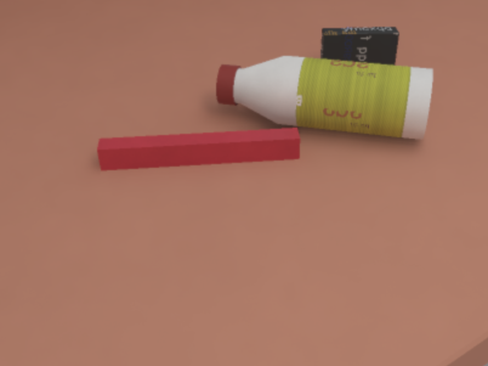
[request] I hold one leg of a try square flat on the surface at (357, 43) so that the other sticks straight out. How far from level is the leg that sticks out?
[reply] around 0 deg
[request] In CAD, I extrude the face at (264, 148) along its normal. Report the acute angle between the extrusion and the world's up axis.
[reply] around 90 deg
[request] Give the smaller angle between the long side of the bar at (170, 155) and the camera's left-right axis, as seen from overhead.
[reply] around 5 deg
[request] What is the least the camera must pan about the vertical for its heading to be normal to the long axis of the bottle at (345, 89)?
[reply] around 14 deg
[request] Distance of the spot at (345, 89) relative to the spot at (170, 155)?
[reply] around 0.129 meters
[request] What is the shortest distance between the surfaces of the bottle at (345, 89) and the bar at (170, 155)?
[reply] around 0.014 meters
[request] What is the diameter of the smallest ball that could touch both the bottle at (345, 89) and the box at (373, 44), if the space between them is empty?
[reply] around 0.056 meters
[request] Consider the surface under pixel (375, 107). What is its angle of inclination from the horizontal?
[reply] around 76 deg
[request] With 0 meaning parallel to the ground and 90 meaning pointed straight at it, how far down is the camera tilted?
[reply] around 35 deg
